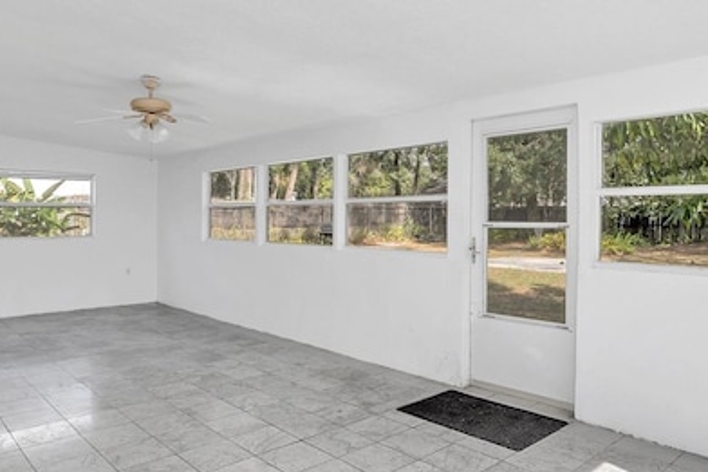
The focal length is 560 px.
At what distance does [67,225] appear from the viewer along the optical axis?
788cm

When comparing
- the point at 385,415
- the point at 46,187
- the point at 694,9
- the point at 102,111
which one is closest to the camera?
the point at 694,9

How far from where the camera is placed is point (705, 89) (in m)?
3.20

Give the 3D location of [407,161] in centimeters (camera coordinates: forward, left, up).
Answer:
(504, -48, 67)

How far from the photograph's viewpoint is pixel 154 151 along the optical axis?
312 inches

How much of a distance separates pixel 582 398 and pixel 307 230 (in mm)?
3275

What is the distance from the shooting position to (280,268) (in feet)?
20.7

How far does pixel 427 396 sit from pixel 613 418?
4.21 ft

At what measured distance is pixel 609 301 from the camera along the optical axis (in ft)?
11.9

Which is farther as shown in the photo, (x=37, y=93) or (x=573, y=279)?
(x=37, y=93)

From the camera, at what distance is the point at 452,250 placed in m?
4.57

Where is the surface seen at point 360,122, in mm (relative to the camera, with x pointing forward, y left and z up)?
(5341, -60, 1099)

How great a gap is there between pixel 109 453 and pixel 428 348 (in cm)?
258

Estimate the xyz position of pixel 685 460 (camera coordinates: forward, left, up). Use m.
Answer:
(3.17, -1.86, -1.26)

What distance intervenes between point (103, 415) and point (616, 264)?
356 cm

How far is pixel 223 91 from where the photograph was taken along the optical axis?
4.56 meters

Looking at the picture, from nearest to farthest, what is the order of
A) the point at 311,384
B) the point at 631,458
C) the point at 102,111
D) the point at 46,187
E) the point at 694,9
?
the point at 694,9 < the point at 631,458 < the point at 311,384 < the point at 102,111 < the point at 46,187

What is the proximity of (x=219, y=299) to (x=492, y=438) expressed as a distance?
4.71 m

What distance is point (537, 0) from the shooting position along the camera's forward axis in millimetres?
2594

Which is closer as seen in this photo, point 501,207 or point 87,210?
point 501,207

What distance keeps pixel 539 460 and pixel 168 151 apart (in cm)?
640

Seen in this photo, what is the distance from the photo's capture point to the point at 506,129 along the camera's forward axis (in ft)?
14.1

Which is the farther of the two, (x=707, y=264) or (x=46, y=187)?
(x=46, y=187)
